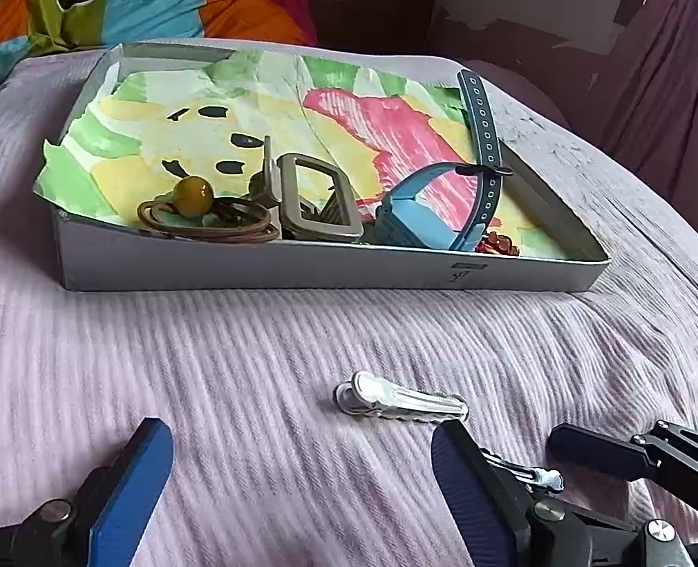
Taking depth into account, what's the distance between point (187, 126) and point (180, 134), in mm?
12 millimetres
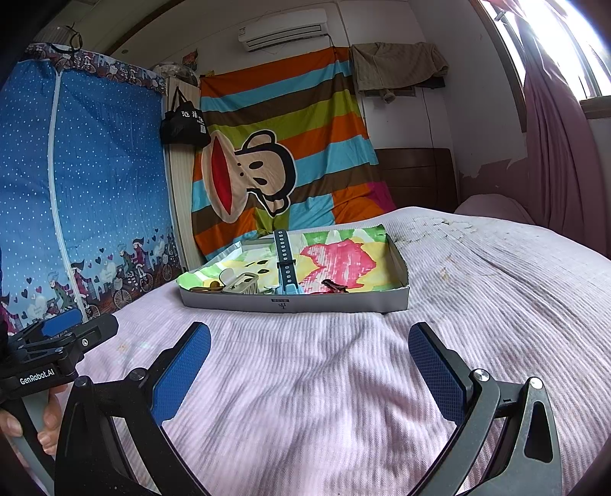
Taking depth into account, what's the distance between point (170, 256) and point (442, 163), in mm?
1946 millimetres
